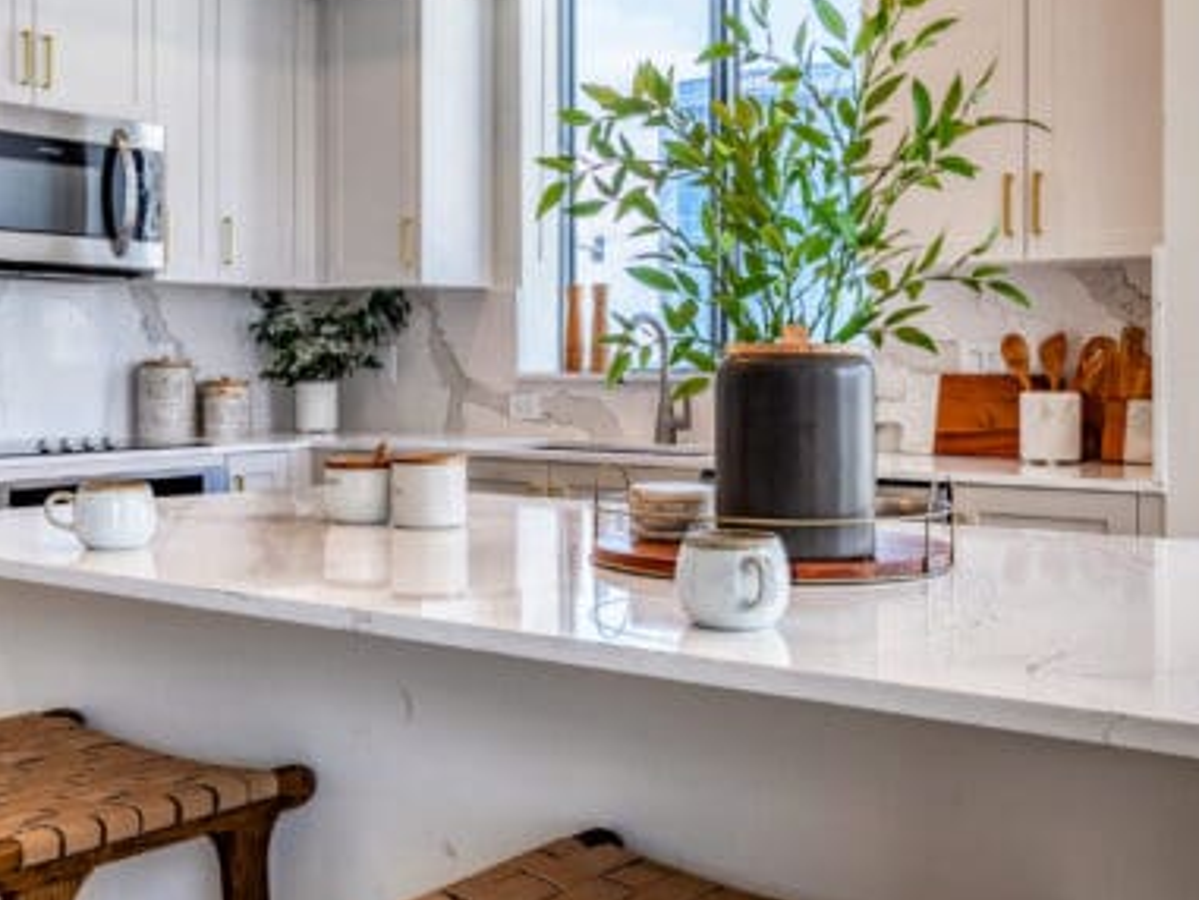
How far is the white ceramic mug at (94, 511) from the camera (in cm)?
182.3
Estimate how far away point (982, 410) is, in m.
3.895
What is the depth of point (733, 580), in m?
1.283
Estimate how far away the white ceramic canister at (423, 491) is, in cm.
199.0
